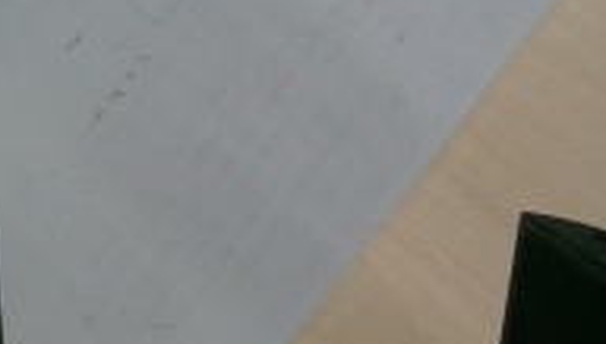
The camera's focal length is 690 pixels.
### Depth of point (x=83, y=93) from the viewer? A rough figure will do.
27 cm

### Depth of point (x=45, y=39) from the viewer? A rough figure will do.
27 cm

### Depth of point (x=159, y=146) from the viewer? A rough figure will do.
27 cm

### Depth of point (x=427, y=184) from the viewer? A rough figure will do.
31 cm

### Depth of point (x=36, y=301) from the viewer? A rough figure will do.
26 cm

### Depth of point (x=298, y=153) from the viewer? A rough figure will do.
29 cm

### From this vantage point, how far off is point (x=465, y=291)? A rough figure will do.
31 cm

